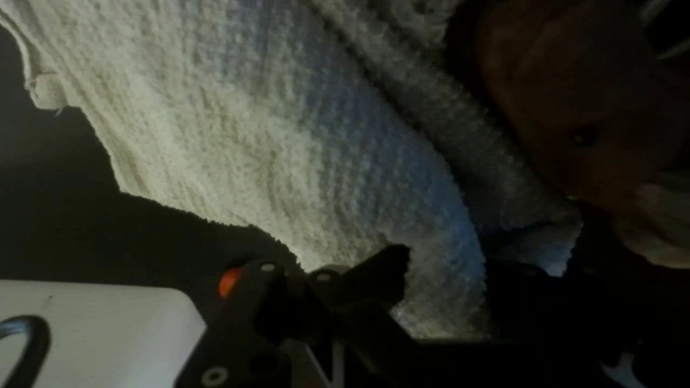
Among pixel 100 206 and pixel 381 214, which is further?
pixel 100 206

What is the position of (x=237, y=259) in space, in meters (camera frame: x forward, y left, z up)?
(0.257, 0.070, -0.041)

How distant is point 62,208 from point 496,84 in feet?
0.810

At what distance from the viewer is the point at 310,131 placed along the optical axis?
11.6cm

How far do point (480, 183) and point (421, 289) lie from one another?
40mm

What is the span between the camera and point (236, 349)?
8.8cm

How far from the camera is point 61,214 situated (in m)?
0.239

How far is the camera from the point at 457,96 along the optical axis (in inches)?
4.64

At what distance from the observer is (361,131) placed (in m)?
0.117

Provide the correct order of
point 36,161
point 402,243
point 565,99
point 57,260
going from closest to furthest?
point 565,99 < point 402,243 < point 36,161 < point 57,260

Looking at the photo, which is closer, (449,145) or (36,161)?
(449,145)

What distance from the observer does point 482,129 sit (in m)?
0.121

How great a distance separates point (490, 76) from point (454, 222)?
4.4 centimetres

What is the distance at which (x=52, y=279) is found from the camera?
0.291 metres

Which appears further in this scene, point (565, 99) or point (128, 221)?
point (128, 221)

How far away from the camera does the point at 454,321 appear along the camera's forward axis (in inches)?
5.06

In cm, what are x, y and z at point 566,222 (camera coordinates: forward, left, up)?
(13.6, -7.6, -0.9)

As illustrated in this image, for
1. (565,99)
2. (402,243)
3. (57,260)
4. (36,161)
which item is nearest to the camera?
(565,99)

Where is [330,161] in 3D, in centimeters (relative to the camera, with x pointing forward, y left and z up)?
(11.8, 0.5, 1.0)

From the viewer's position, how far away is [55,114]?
0.610ft

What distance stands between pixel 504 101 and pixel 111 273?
282 millimetres

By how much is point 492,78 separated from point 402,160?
0.035 m

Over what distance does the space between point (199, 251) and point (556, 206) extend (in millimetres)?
207
